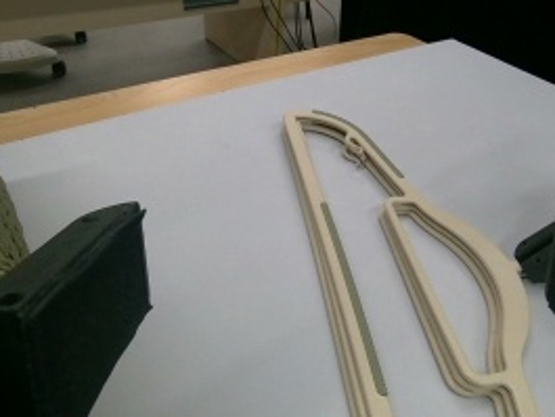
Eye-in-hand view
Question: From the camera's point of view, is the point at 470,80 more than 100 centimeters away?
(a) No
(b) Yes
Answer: (a)

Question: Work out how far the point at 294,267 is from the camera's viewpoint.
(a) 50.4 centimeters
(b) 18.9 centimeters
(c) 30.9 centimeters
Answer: (c)

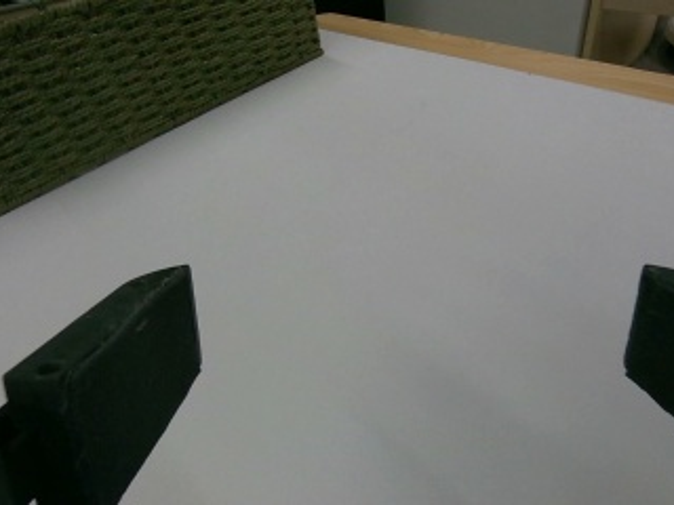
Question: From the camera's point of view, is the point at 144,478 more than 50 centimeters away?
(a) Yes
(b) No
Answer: (b)

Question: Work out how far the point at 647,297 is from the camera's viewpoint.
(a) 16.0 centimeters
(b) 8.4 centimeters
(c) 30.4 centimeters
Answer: (b)

